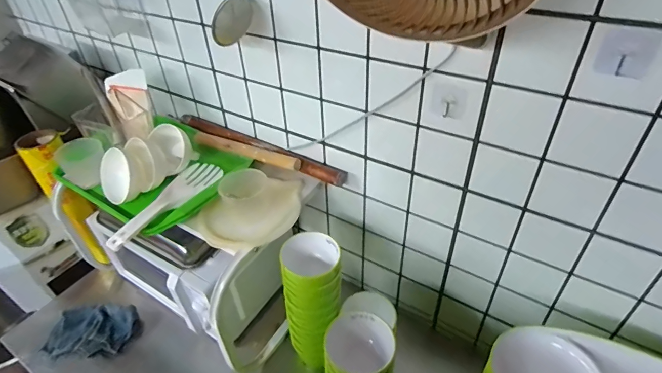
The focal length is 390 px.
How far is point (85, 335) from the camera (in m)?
0.925
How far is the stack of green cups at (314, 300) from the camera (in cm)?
79.8
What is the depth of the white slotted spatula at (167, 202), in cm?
77.8
